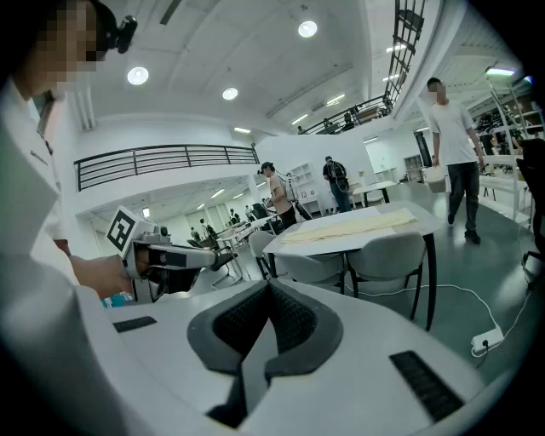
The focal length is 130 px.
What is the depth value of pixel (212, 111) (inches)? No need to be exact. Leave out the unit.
160
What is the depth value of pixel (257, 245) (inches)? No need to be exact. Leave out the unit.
57
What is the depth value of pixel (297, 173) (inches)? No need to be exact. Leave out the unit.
183
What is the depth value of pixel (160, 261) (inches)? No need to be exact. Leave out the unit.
6
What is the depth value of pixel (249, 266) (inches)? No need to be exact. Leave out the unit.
106
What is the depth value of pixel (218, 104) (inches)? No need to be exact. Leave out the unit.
166
